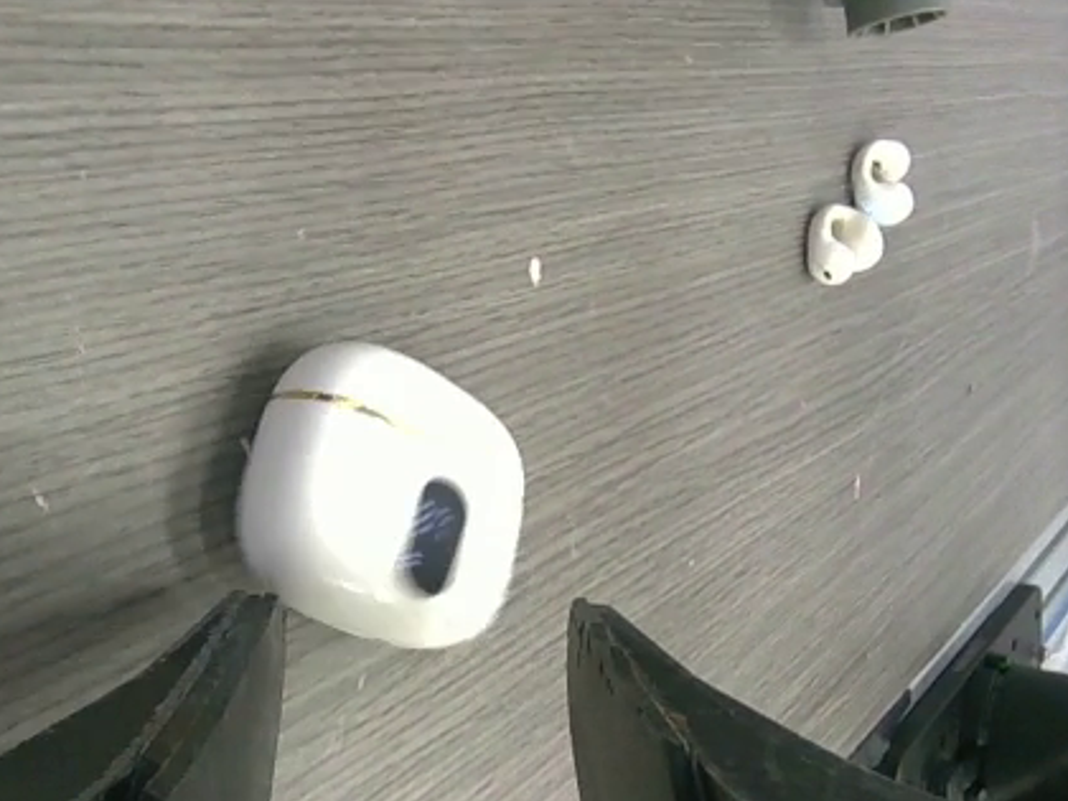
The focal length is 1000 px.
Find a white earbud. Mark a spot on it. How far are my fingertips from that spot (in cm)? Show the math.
Where the fingertips would meet: at (425, 623), depth ≈ 14.9 cm
White earbud: at (883, 164), depth ≈ 32.0 cm
Forward = object depth − fingertip depth = 32.0 − 14.9 = 17.1 cm
Right of the fingertips ≈ 14.4 cm
Down from the fingertips ≈ -12.7 cm
Total distance = √(forward² + right² + down²) = √(17.1² + 14.4² + (-12.7)²) = 25.7 cm
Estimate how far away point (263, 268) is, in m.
0.159
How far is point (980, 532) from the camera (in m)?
0.453
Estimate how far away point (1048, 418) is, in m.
0.527
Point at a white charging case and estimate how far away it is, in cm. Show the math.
Pixel: (380, 514)
Edges: (352, 634), (416, 362)
Size in the image = √((416 − 352)² + (634 − 362)²) = 279 px
Real size ≈ 4.4 cm
Depth = focal length × real size / size in the image = 1000 × 4.4 / 279 = 15.8 cm
